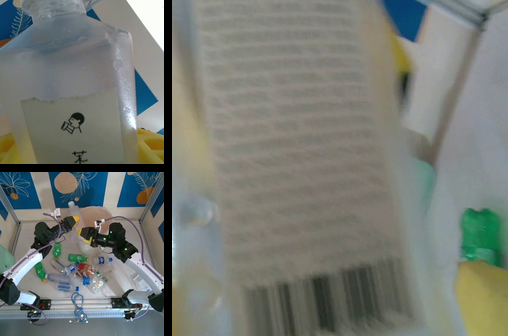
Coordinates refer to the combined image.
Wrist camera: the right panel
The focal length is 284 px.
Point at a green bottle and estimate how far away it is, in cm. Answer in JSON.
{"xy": [477, 233], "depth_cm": 45.9}
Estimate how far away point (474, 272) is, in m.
0.088
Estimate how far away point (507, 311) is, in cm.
7.3
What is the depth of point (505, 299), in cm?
7.4
